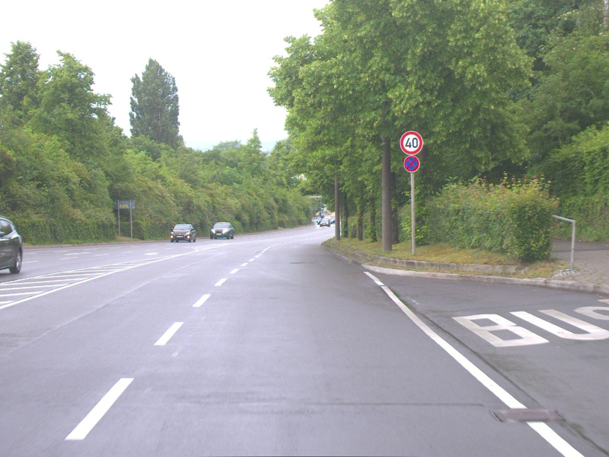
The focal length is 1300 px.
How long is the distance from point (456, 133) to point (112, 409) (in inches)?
995

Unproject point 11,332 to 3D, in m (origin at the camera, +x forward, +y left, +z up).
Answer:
(16.08, 3.61, -1.28)

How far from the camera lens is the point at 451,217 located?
34.8 m

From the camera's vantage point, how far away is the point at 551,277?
23259 millimetres

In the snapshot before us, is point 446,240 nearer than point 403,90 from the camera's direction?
No

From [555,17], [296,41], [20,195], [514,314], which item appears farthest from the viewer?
[20,195]

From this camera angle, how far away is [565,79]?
38092 mm

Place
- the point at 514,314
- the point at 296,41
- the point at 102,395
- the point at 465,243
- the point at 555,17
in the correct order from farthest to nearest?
the point at 555,17 → the point at 296,41 → the point at 465,243 → the point at 514,314 → the point at 102,395

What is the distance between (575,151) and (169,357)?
25621mm

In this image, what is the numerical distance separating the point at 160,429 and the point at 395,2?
87.7 feet

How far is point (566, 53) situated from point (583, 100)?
4.84 ft

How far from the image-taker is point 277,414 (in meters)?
9.64

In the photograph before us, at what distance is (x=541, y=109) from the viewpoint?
3879cm

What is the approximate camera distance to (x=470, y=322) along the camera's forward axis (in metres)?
17.8

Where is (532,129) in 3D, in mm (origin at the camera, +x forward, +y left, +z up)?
(36385, -6353, 2733)

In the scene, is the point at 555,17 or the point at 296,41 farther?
the point at 555,17

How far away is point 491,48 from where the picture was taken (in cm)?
3334

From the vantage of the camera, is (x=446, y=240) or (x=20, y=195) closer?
(x=446, y=240)

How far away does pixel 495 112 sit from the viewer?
112 ft

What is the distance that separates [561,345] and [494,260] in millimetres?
13555

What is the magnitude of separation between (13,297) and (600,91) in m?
21.0

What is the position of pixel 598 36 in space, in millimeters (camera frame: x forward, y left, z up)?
(40664, -9179, 5947)

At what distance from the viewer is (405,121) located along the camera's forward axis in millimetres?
34920
